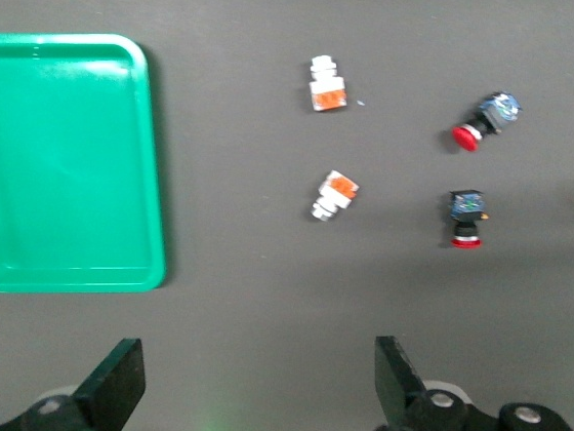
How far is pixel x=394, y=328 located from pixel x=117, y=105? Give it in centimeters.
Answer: 49.9 centimeters
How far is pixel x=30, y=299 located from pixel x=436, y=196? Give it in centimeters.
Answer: 60.3 centimeters
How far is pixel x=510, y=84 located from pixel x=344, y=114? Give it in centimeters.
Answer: 21.5 centimeters
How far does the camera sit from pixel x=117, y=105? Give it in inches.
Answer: 20.0 inches
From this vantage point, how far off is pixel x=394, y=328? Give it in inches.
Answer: 23.5 inches
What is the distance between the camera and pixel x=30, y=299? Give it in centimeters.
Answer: 58.1 centimeters
